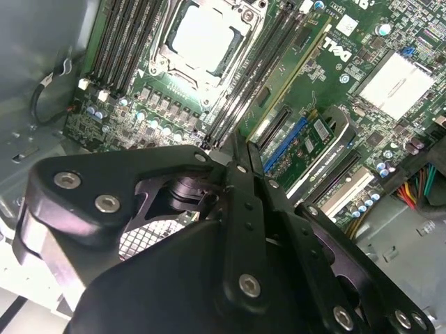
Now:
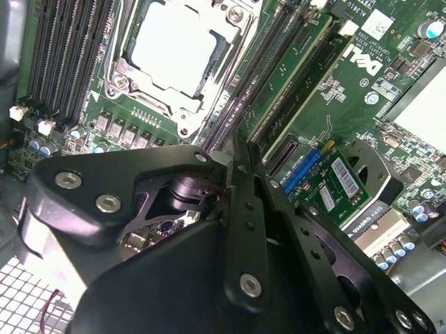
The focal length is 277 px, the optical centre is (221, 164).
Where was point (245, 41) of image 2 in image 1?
[254, 35]
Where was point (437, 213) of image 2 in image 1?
[394, 168]
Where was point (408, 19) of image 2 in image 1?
[368, 22]
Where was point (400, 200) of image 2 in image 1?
[368, 159]
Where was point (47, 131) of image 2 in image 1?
[104, 98]
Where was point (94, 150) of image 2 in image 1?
[136, 116]
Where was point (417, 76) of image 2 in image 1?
[376, 63]
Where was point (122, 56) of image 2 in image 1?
[165, 43]
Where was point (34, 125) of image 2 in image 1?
[95, 93]
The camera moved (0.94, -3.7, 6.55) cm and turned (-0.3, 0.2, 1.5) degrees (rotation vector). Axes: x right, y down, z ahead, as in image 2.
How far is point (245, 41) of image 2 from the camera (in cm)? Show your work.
Match in image 1: (254, 35)
Lens distortion: small
With the camera's turn undone = (254, 35) rotated by (0.3, -0.2, -1.5) degrees = (250, 32)
Parallax in y = 32 - 41 = -9 px, too small to triangulate
Depth by eye ≈ 16.1 cm
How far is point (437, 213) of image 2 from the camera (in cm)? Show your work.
Match in image 1: (394, 168)
Lens distortion: small
With the camera's turn undone = (394, 168) rotated by (0.3, -0.2, -1.5) degrees = (393, 162)
Parallax in y = 162 - 213 = -51 px
Pixels from centre = 162 - 164 = -2 px
Depth = (focal length * move down - pixels from centre * move ahead) / parallax = (277 * (-3.7) - (-2) * 6.55) / (-51) = (-1024.9 - (-13.1)) / (-51) = -1011.8 / (-51) = 19.8 cm
